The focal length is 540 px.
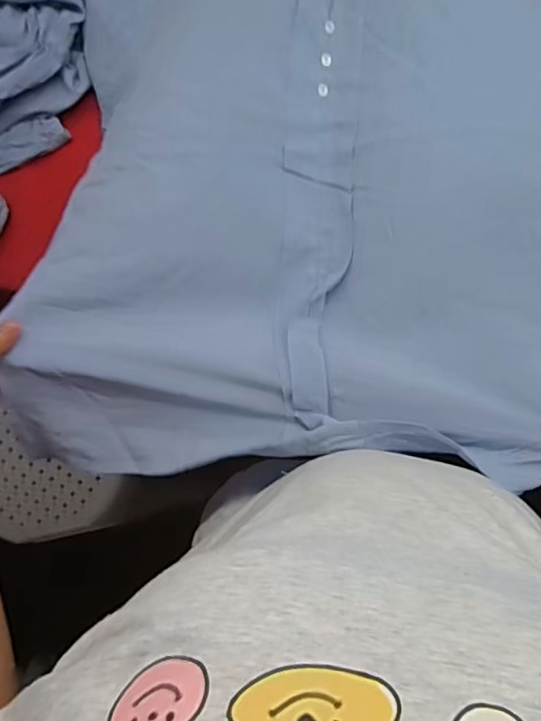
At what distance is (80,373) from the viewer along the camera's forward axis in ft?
1.728

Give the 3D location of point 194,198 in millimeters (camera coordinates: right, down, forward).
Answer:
(-74, -162, 538)

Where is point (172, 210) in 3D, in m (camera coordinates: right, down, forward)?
(-0.096, -0.150, 0.538)

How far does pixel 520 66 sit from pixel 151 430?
0.505 metres

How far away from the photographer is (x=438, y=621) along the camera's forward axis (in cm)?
23.3

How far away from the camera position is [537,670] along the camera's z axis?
0.684 feet

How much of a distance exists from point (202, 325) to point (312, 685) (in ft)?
1.273

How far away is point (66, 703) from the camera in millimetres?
227

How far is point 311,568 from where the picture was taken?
262 mm

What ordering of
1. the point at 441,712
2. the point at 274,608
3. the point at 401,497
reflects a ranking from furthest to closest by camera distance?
the point at 401,497, the point at 274,608, the point at 441,712

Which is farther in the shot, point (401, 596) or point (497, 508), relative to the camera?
point (497, 508)

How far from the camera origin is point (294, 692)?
207 mm

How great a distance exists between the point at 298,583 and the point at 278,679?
46mm

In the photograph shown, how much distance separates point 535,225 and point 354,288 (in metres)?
0.188

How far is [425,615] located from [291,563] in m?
0.065

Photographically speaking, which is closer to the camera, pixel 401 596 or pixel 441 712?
pixel 441 712

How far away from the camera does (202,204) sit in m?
0.541

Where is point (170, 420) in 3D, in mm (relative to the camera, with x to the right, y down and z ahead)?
(-97, 58, 547)

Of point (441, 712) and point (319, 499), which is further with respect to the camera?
point (319, 499)

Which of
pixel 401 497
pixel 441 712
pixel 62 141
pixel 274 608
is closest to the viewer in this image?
pixel 441 712

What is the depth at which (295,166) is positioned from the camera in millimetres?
559

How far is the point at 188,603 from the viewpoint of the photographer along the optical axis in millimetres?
248

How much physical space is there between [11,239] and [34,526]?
472 millimetres
